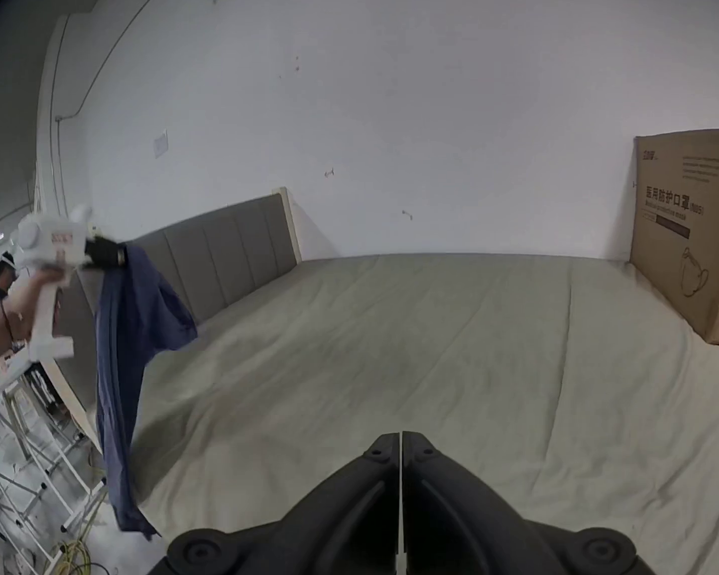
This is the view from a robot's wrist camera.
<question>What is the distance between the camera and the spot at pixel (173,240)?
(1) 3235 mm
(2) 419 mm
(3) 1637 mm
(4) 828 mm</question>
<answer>(4) 828 mm</answer>
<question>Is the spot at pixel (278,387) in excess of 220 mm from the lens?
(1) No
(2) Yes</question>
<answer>(2) Yes</answer>
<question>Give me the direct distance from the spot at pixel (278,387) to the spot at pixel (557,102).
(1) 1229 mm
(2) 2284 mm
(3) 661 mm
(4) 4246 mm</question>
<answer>(1) 1229 mm</answer>
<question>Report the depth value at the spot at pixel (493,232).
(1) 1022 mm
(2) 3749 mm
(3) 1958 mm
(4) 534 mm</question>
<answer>(1) 1022 mm</answer>
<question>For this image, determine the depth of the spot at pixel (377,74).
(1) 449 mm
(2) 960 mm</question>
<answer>(2) 960 mm</answer>
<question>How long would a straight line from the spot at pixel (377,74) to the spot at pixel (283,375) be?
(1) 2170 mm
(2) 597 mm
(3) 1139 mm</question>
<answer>(3) 1139 mm</answer>
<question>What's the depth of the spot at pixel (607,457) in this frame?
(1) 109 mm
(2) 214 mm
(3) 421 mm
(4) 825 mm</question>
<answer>(2) 214 mm</answer>
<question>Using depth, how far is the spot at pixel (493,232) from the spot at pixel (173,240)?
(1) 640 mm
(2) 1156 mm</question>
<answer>(2) 1156 mm</answer>
